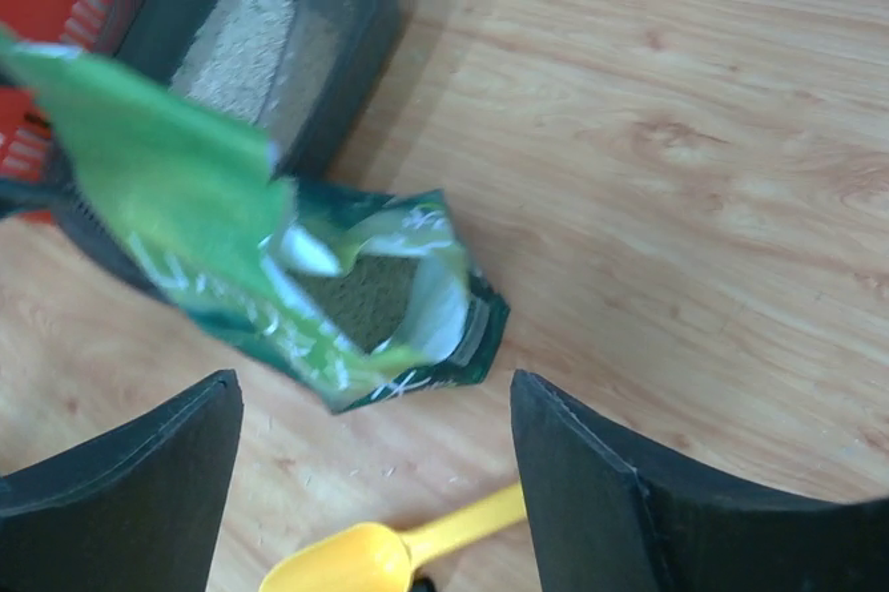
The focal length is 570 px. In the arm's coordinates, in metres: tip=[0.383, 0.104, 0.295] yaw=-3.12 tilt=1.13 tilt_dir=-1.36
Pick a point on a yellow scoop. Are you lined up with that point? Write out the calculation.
Yellow scoop: pixel (336, 586)
Where the gripper would land if lowered vertically: (520, 419)
Error right in the image ≈ -0.126 m
Error up in the image ≈ -0.113 m
Image right, in the arm's axes = (cos(yaw), sin(yaw)) = (cos(-3.12), sin(-3.12)) = (-1.000, -0.022)
Image up, in the arm's axes = (-sin(yaw), cos(yaw)) = (0.022, -1.000)
Move = error right × image right + error up × image up = -0.126 × (-1.000, -0.022) + (-0.113) × (0.022, -1.000) = (0.124, 0.116) m
Target = tip + move = (0.383, 0.104) + (0.124, 0.116) = (0.507, 0.220) m
Length of the move = √(0.124² + 0.116²) = 0.170 m
Lined up (within 0.02 m)? 0.170 ≥ 0.02, so no
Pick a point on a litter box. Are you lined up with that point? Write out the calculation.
Litter box: pixel (292, 85)
Where the gripper would land if lowered vertically: (520, 419)
Error right in the image ≈ -0.134 m
Error up in the image ≈ 0.239 m
Image right, in the arm's axes = (cos(yaw), sin(yaw)) = (cos(-3.12), sin(-3.12)) = (-1.000, -0.022)
Image up, in the arm's axes = (-sin(yaw), cos(yaw)) = (0.022, -1.000)
Move = error right × image right + error up × image up = -0.134 × (-1.000, -0.022) + 0.239 × (0.022, -1.000) = (0.139, -0.236) m
Target = tip + move = (0.383, 0.104) + (0.139, -0.236) = (0.522, -0.132) m
Length of the move = √(0.139² + (-0.236)²) = 0.274 m
Lined up (within 0.02 m)? 0.274 ≥ 0.02, so no
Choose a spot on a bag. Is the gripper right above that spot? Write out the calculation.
Bag: pixel (324, 273)
Where the gripper would land if lowered vertically: (520, 419)
Error right in the image ≈ -0.044 m
Error up in the image ≈ 0.054 m
Image right, in the arm's axes = (cos(yaw), sin(yaw)) = (cos(-3.12), sin(-3.12)) = (-1.000, -0.022)
Image up, in the arm's axes = (-sin(yaw), cos(yaw)) = (0.022, -1.000)
Move = error right × image right + error up × image up = -0.044 × (-1.000, -0.022) + 0.054 × (0.022, -1.000) = (0.045, -0.053) m
Target = tip + move = (0.383, 0.104) + (0.045, -0.053) = (0.428, 0.051) m
Length of the move = √(0.045² + (-0.053)²) = 0.070 m
Lined up (within 0.02 m)? 0.070 ≥ 0.02, so no
